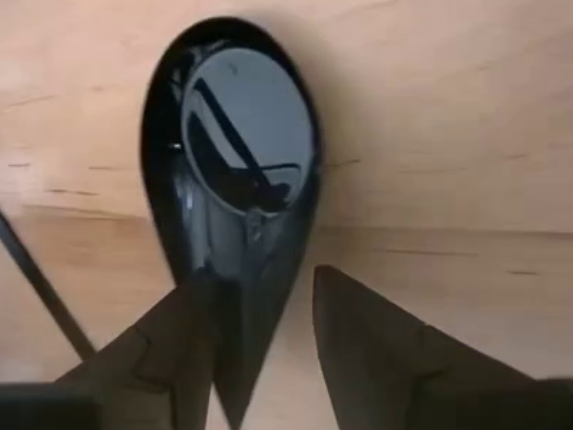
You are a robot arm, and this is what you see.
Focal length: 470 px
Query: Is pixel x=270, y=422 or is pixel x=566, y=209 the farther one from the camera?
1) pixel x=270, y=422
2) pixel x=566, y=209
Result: 1
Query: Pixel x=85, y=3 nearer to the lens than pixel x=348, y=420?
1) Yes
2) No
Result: 2
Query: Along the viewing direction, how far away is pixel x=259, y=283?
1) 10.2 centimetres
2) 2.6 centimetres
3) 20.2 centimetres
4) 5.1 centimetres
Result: 1
